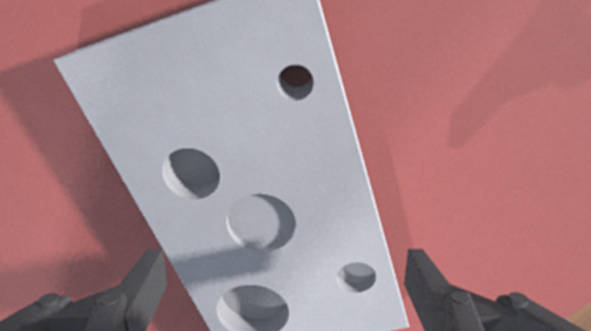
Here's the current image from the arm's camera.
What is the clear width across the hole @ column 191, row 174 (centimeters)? 2
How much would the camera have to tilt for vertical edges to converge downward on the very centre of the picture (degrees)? 26
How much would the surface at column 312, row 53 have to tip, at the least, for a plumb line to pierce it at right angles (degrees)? 0
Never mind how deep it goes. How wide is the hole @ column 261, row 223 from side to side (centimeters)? 3
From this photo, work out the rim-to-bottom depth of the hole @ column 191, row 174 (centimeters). 1
